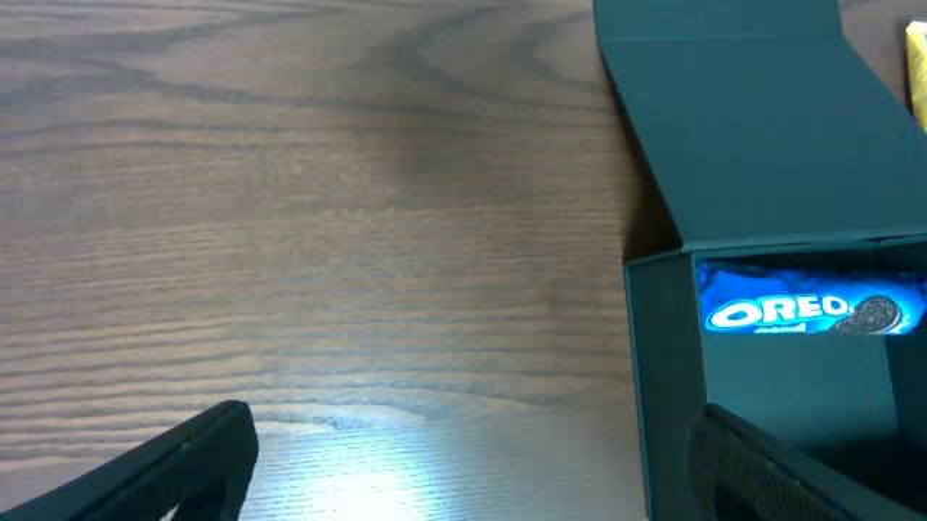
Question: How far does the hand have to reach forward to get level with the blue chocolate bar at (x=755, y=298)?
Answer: ~183 millimeters

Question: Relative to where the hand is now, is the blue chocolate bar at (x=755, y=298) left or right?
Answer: Right

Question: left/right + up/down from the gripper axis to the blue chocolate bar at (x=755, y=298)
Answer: Right by 182 millimeters and down by 78 millimeters

